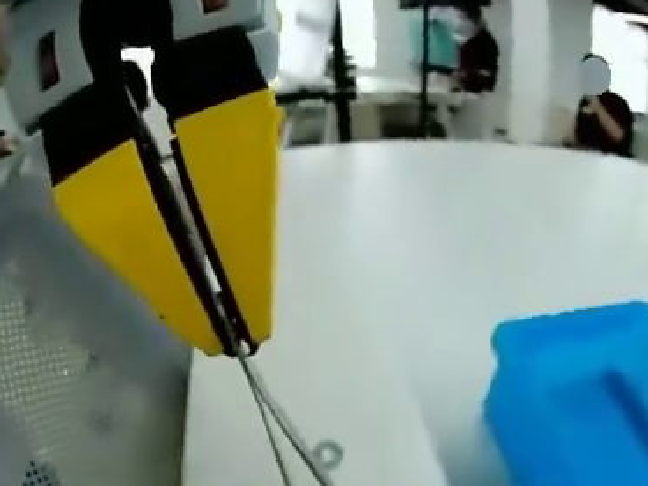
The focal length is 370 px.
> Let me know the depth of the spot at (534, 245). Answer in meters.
0.327 meters.
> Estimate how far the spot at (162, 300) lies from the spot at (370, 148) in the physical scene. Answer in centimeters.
64.1 centimeters.
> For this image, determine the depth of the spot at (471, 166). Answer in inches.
22.3 inches.
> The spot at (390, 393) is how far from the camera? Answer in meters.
0.187 meters.
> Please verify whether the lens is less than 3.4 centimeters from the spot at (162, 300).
No.
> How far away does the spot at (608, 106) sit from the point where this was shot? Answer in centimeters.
161.7 centimeters.
